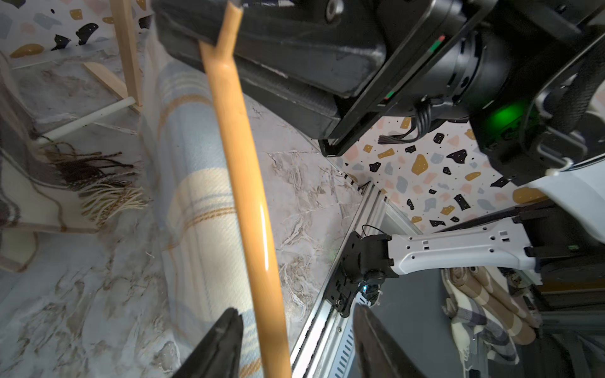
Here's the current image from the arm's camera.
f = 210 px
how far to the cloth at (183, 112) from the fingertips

I estimate 16.1 centimeters.

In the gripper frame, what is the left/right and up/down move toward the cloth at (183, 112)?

It's 9.1 centimeters left and 6.8 centimeters up in the gripper's frame.

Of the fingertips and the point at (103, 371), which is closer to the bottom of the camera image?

The point at (103, 371) is nearer the bottom of the camera image than the fingertips.

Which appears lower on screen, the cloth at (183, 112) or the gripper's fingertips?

In the image, the gripper's fingertips appear lower than the cloth at (183, 112).

